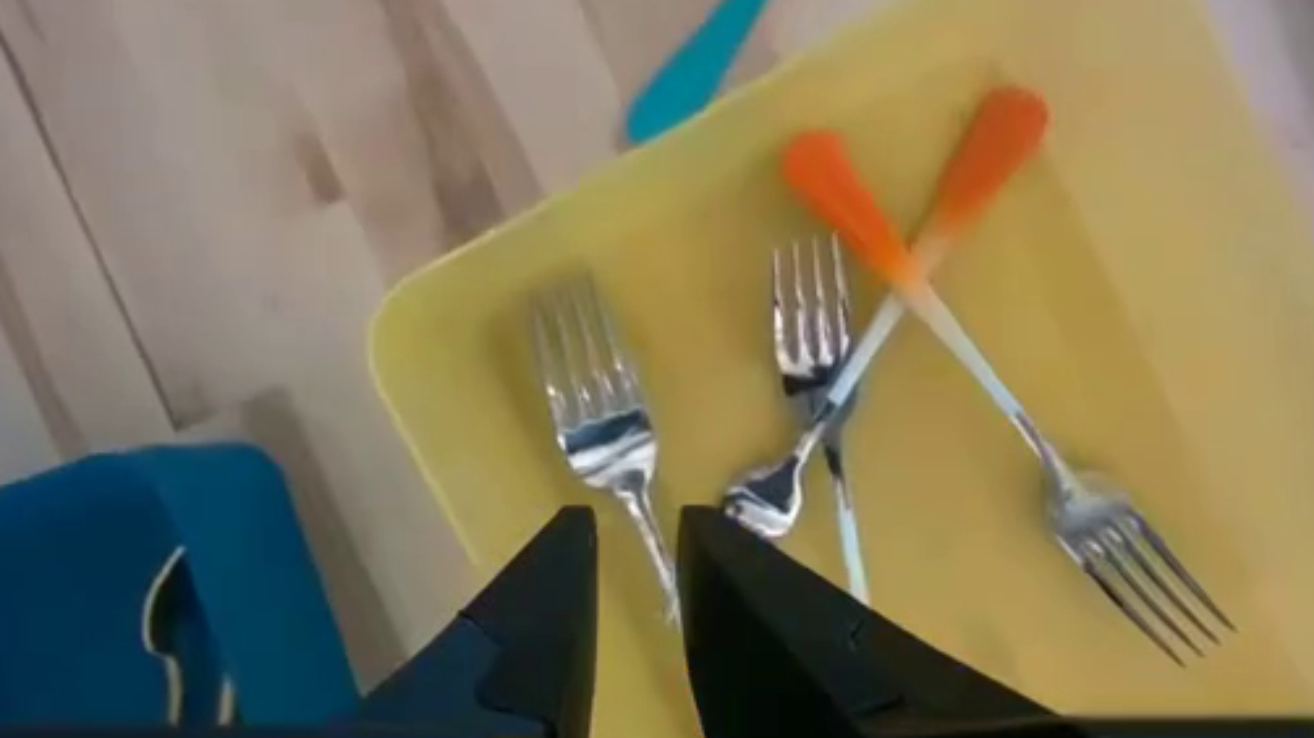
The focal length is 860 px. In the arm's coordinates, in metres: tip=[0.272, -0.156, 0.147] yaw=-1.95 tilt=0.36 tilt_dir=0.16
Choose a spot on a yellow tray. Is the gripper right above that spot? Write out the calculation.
Yellow tray: at (1139, 289)
Spot straight below the gripper: (705, 445)
Offset right in the picture ≈ 0.118 m
Offset up in the picture ≈ 0.044 m
Picture right, in the arm's axes = (cos(yaw), sin(yaw)) = (cos(-1.95), sin(-1.95)) = (-0.370, -0.929)
Picture up, in the arm's axes = (-sin(yaw), cos(yaw)) = (0.929, -0.370)
Move = offset right × picture right + offset up × picture up = 0.118 × (-0.370, -0.929) + 0.044 × (0.929, -0.370) = (-0.003, -0.126) m
Target = tip + move = (0.272, -0.156) + (-0.003, -0.126) = (0.269, -0.282) m
Distance to move = √((-0.003)² + (-0.126)²) = 0.126 m
Lined up (within 0.02 m)? 0.126 ≥ 0.02, so no
